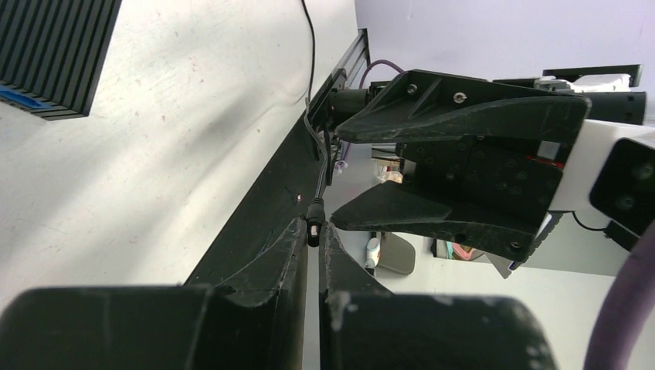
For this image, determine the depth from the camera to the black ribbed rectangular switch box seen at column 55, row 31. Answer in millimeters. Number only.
133
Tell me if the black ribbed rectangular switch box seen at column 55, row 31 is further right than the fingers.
no
